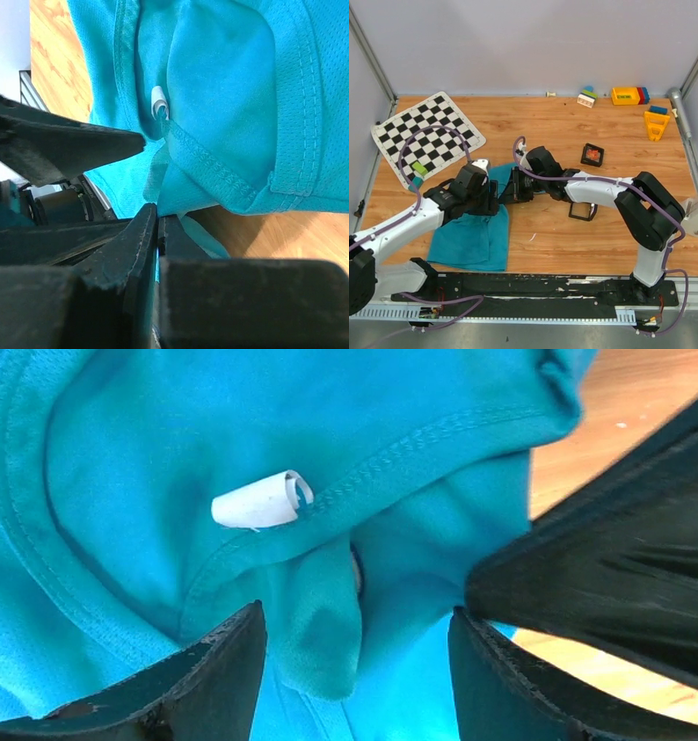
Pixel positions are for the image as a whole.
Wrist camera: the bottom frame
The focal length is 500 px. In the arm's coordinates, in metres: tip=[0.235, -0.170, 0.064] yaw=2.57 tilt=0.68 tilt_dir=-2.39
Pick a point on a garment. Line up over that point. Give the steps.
Garment: pixel (152, 416)
Where the gripper would land: (355, 615)
Offset right in the picture ≈ -0.057 m
Offset up in the picture ≈ 0.057 m
Picture right, in the arm's axes = (cos(yaw), sin(yaw)) = (cos(2.57), sin(2.57)) = (-0.841, 0.541)
Picture up, in the arm's axes = (-sin(yaw), cos(yaw)) = (-0.541, -0.841)
Move = offset right × picture right + offset up × picture up = -0.057 × (-0.841, 0.541) + 0.057 × (-0.541, -0.841) = (0.017, -0.079) m
Goal = tip + move = (0.235, -0.170) + (0.017, -0.079) = (0.252, -0.249) m
Distance to move = √(0.017² + (-0.079)²) = 0.081 m
Lined up to begin with (within 0.02 m)? 0.081 ≥ 0.02, so no
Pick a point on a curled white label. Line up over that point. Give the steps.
Curled white label: pixel (261, 502)
Where the gripper would land: (355, 615)
Offset right in the picture ≈ -0.027 m
Offset up in the picture ≈ 0.034 m
Picture right, in the arm's axes = (cos(yaw), sin(yaw)) = (cos(2.57), sin(2.57)) = (-0.841, 0.541)
Picture up, in the arm's axes = (-sin(yaw), cos(yaw)) = (-0.541, -0.841)
Move = offset right × picture right + offset up × picture up = -0.027 × (-0.841, 0.541) + 0.034 × (-0.541, -0.841) = (0.004, -0.043) m
Goal = tip + move = (0.235, -0.170) + (0.004, -0.043) = (0.239, -0.213) m
Distance to move = √(0.004² + (-0.043)²) = 0.043 m
Lined up to begin with (within 0.02 m)? 0.043 ≥ 0.02, so no
